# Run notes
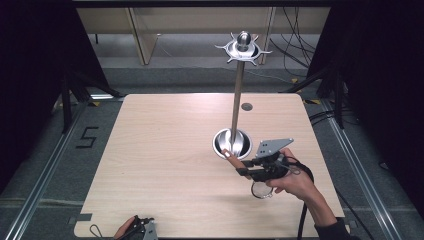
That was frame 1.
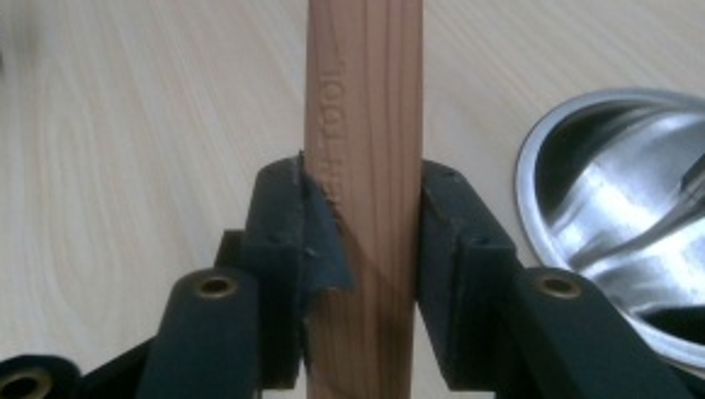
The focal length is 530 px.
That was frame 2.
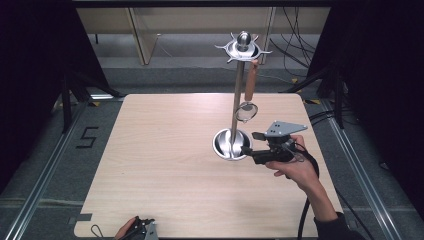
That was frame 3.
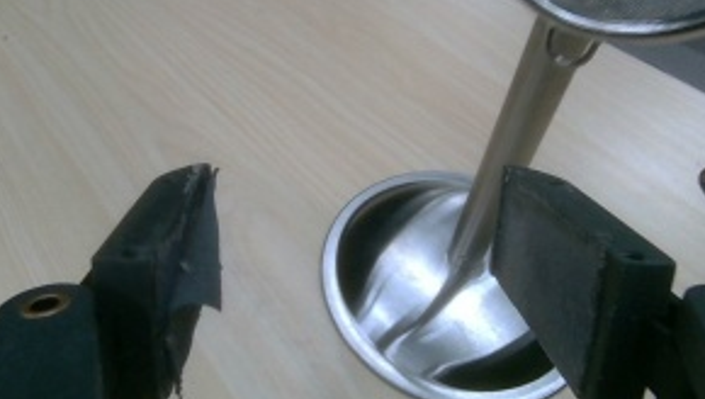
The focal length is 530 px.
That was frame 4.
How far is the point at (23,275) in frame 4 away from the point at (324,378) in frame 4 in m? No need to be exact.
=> 0.17
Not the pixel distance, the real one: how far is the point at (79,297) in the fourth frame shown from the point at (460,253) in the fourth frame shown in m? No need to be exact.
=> 0.23
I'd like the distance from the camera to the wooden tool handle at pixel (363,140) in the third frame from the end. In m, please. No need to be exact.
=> 0.09
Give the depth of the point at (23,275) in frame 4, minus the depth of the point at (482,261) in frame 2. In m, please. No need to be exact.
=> 0.20
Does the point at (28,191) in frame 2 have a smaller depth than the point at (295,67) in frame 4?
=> yep
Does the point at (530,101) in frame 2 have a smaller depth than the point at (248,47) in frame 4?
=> yep
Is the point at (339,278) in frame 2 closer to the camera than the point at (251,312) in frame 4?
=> yep
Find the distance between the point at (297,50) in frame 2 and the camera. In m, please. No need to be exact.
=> 0.31
